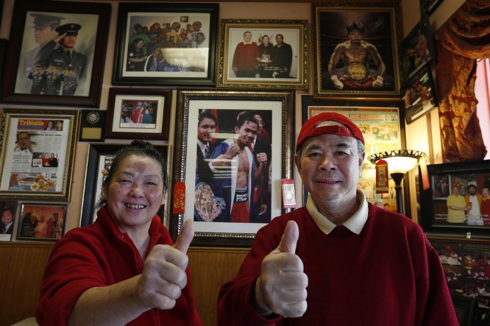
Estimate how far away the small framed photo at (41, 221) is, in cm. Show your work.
Edge pixels: (18, 222), (65, 222)
Actual size ≈ 37.2 cm
Apparent size = 65 - 18 = 47 px
Focal length ≈ 310 px
Depth = focal length × actual size / apparent size = 310 × 37.2 / 47 = 245.4 cm
